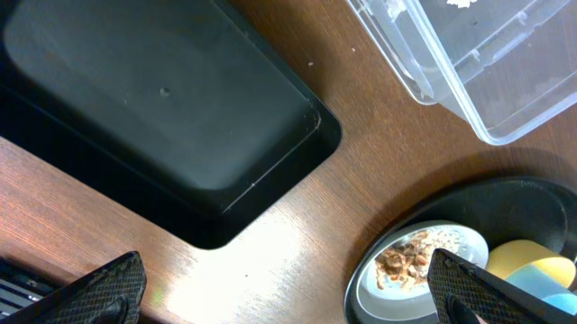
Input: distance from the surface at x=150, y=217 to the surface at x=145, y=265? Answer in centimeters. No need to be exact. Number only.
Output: 11
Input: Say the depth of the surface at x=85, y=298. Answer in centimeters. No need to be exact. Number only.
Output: 7
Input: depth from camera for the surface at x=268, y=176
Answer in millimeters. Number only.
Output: 310
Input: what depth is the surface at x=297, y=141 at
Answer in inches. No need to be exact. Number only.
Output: 12
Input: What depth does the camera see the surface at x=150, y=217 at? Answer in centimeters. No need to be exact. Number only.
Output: 28
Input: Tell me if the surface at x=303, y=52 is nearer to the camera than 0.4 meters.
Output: yes
